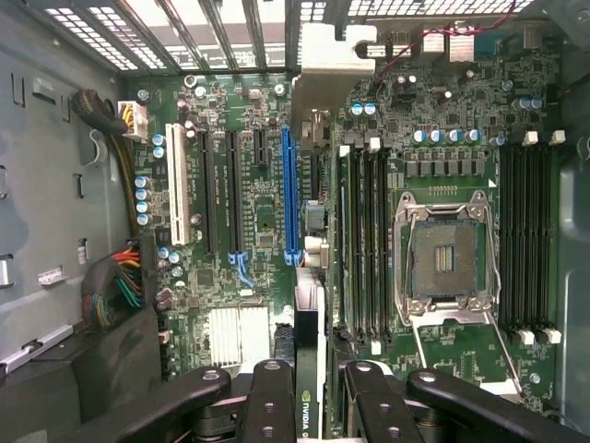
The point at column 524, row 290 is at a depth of 27.9 cm.
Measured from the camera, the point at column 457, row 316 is 27.1 cm away.
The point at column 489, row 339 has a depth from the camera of 28.3 cm.
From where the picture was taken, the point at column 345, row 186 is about 26.8 cm away.
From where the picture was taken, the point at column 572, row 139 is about 26.2 cm away.
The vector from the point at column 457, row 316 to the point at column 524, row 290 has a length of 5.9 cm.
